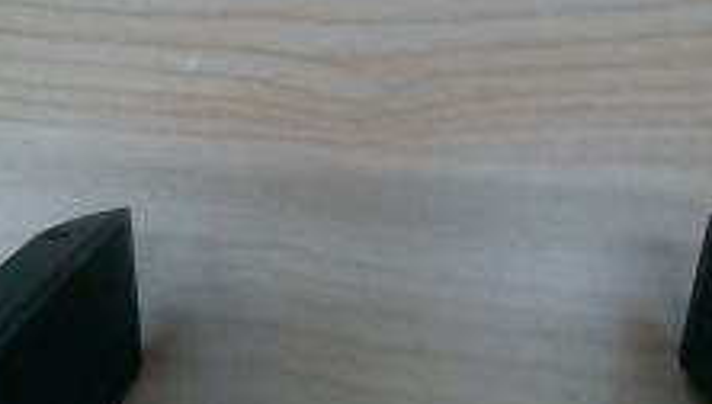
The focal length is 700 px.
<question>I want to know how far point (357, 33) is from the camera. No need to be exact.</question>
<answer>5 inches.</answer>
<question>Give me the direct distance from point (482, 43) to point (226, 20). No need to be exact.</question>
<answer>2 inches.</answer>
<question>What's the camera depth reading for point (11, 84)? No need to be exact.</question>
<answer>5 inches.</answer>
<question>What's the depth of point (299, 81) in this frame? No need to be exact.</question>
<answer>5 inches.</answer>
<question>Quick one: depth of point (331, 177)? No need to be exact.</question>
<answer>5 inches.</answer>
